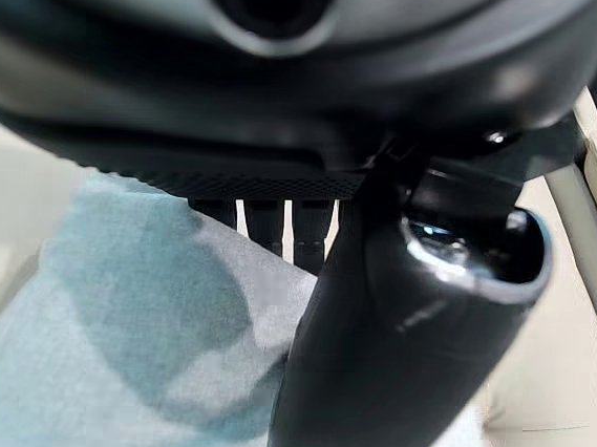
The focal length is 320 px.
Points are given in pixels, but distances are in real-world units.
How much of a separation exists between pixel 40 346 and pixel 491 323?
15.1 cm

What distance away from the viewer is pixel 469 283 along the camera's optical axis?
2.36 inches

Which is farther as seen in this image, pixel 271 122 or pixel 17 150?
pixel 17 150

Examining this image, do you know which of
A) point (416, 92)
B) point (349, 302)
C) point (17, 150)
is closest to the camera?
point (416, 92)

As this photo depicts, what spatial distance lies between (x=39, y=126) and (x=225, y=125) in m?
0.04

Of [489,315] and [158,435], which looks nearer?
[489,315]

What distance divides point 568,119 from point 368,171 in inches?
1.59

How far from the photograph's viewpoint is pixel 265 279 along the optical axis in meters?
0.13

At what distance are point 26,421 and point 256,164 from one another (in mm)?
128

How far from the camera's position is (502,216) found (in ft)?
0.21

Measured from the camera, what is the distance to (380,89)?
0.183 ft

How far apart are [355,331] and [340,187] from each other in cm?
3.6

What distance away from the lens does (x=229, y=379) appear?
0.12m

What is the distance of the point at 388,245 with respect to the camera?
6.7cm

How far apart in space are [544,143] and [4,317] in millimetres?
187

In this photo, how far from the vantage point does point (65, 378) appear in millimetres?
118

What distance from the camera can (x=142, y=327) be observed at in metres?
0.13

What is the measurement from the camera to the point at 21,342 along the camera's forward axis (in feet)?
0.40

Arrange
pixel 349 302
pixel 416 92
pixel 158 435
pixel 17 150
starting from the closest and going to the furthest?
pixel 416 92 → pixel 349 302 → pixel 158 435 → pixel 17 150

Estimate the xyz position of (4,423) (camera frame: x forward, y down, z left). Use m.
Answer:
(0.110, 0.071, 0.104)

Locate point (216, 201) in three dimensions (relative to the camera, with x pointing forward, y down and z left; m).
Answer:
(0.106, -0.007, 0.027)

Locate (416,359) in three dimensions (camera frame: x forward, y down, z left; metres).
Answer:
(0.071, 0.031, -0.027)
